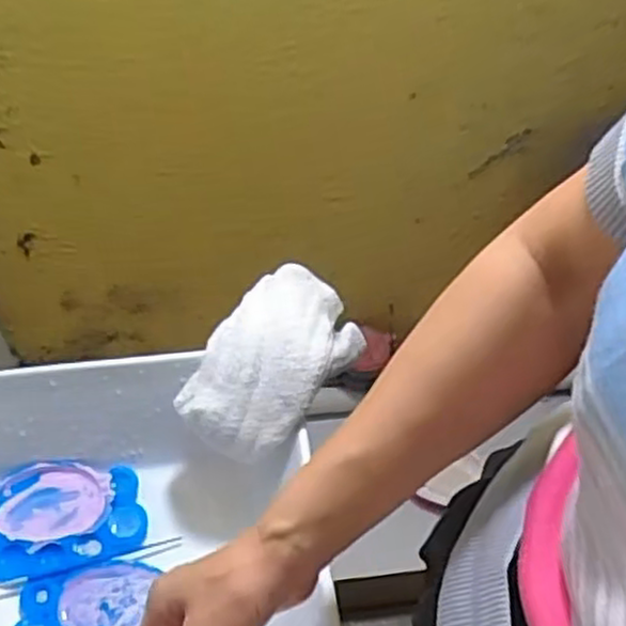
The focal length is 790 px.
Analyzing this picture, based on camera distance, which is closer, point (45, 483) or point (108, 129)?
point (45, 483)

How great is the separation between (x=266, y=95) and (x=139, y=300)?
1.291 feet

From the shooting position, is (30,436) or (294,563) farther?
(30,436)

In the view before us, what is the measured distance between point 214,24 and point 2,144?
0.919 feet

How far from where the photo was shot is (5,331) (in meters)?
1.152

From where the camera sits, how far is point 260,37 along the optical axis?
2.843ft

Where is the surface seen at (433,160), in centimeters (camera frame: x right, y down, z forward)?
(15.5, -19.7, 105.0)

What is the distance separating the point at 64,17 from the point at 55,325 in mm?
511

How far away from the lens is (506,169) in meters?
1.086

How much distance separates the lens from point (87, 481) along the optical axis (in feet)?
2.154

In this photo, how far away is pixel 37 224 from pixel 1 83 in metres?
0.222

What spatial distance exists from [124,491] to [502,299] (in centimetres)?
38.7

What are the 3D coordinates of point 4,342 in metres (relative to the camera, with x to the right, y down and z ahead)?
(-0.462, 0.044, 1.158)

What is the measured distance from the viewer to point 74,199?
3.245 ft

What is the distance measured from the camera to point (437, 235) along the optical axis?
3.775 feet

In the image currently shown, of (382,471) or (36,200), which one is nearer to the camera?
(382,471)

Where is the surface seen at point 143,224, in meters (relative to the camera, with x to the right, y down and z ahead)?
(-0.227, -0.117, 1.051)

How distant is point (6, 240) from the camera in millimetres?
1023

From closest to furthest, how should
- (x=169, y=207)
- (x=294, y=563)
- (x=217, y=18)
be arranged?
(x=294, y=563), (x=217, y=18), (x=169, y=207)

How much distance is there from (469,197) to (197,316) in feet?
1.454

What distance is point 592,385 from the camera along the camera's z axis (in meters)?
0.305

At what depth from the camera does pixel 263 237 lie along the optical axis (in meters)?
1.119

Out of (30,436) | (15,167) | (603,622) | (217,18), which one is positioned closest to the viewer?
(603,622)
